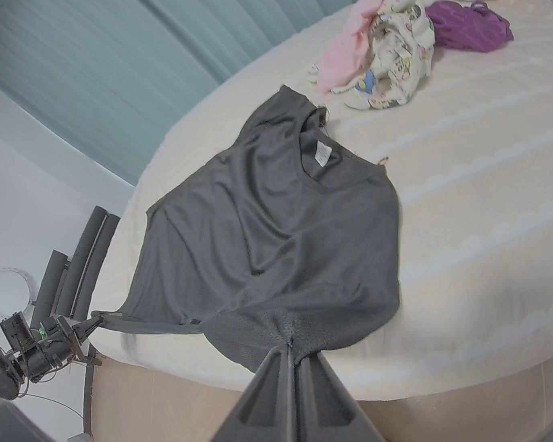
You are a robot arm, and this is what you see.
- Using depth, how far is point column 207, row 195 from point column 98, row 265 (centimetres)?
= 210.4
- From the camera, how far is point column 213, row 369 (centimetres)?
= 22.6
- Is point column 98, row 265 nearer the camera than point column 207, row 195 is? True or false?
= False.
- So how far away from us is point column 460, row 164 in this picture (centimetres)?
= 16.7
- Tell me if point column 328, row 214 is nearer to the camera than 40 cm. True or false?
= True.
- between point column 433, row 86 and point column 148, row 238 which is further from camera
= point column 148, row 238
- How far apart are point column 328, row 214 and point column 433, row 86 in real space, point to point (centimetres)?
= 26.4
